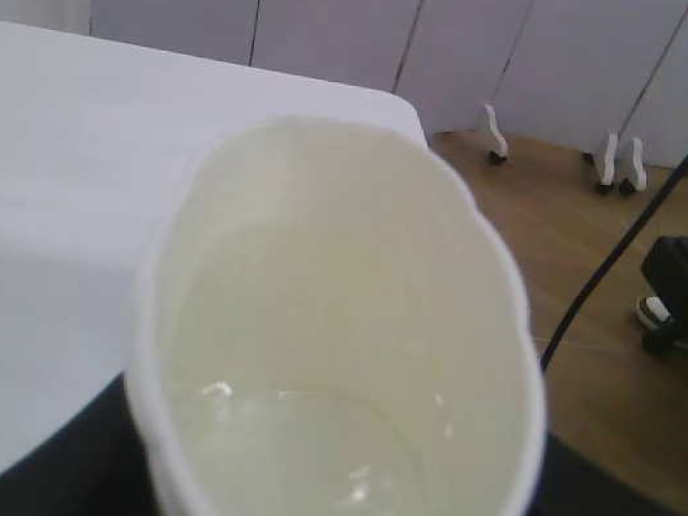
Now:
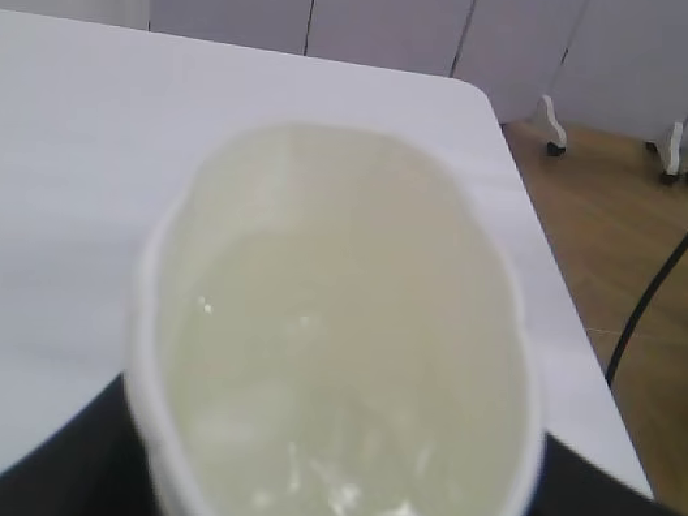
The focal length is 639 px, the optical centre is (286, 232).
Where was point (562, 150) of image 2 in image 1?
[503, 159]
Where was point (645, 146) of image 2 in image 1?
[582, 157]
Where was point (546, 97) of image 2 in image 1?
[488, 106]
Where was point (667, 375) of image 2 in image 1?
[598, 381]
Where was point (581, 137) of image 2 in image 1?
[521, 147]
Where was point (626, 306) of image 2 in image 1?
[560, 314]
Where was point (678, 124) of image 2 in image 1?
[612, 135]
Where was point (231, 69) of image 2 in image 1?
[151, 83]
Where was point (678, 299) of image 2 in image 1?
[609, 306]
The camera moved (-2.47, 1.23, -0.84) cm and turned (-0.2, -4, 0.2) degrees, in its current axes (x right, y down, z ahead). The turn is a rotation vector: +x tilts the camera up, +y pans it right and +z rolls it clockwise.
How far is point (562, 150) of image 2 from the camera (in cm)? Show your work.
In image 1: (503, 159)
Lens distortion: small
Without the rotation = (503, 159) rotated by (0.2, 4, -0.2) degrees = (554, 154)
Parallax in x = 554 − 562 = -8 px, too small to triangulate
Estimated depth ≈ 181.1 cm
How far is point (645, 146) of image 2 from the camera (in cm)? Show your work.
In image 1: (582, 157)
Lens distortion: small
Without the rotation = (582, 157) rotated by (0.2, 4, -0.2) degrees = (638, 151)
Parallax in x = 638 − 645 = -7 px, too small to triangulate
Estimated depth ≈ 193.5 cm
